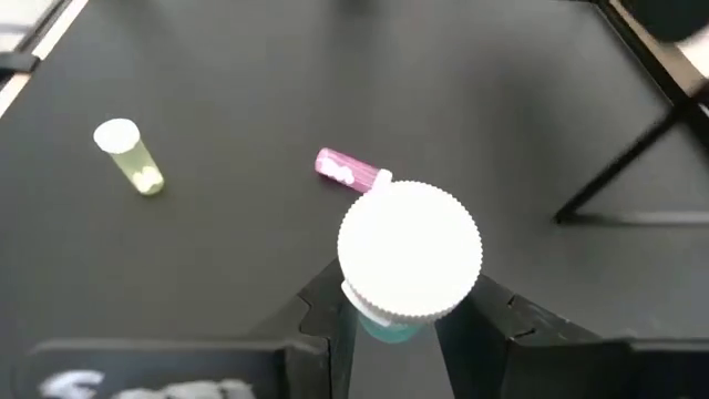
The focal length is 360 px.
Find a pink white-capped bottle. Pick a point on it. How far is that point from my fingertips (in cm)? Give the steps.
Where the fingertips would meet: at (390, 262), depth: about 10.9 cm
Pink white-capped bottle: at (358, 175), depth: about 29.7 cm
Ahead = object depth - fingertip depth = 29.7 - 10.9 = 18.8 cm
Right of the fingertips: about -0.9 cm
Down from the fingertips: about -4.0 cm
Straight-line distance = sqrt(ahead^2 + right^2 + down^2) = sqrt(18.8^2 + (-0.9)^2 + (-4.0)^2) = 19.2 cm
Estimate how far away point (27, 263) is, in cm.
25.4
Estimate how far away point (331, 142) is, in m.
0.34
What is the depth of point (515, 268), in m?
0.28
